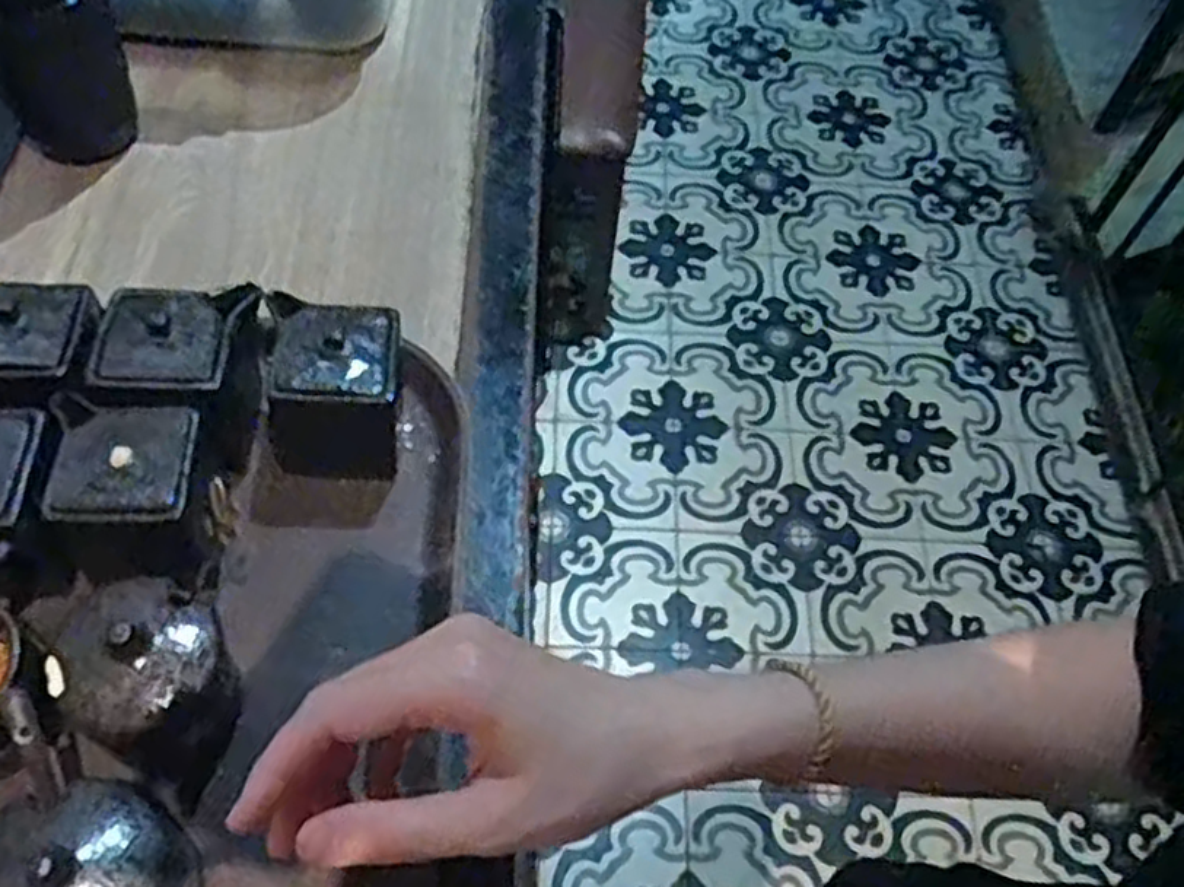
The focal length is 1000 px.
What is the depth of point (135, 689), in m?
0.364
